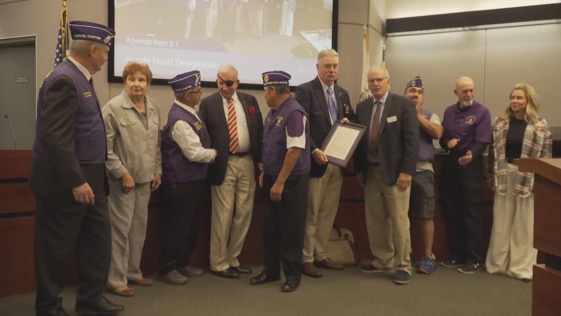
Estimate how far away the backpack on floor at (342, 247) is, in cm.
412.5
